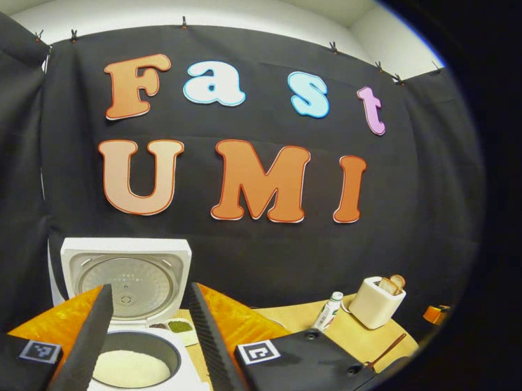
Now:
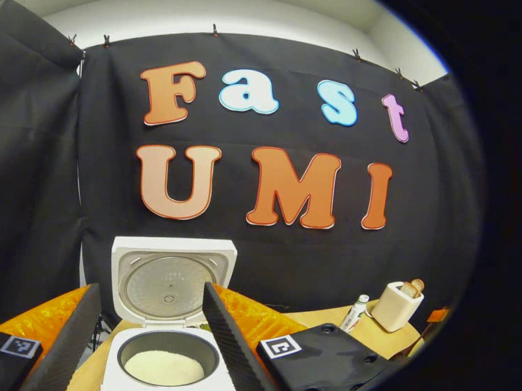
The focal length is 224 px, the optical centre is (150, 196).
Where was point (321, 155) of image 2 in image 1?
[289, 148]
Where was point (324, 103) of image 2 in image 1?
[293, 94]
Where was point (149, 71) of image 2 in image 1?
[113, 65]
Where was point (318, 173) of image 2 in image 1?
[286, 166]
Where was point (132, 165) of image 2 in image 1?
[95, 160]
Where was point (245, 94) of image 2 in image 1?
[211, 86]
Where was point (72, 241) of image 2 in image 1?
[38, 240]
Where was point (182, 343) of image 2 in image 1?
[145, 343]
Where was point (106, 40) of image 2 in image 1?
[73, 35]
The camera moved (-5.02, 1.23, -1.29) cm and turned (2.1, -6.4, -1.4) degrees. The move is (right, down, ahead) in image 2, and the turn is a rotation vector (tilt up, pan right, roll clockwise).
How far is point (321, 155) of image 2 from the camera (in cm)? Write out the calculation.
In image 1: (289, 148)
Lens distortion: too large to triangulate
Estimated depth ≈ 64.4 cm
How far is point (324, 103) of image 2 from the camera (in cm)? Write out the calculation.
In image 1: (293, 94)
Lens distortion: too large to triangulate
Estimated depth ≈ 62.5 cm
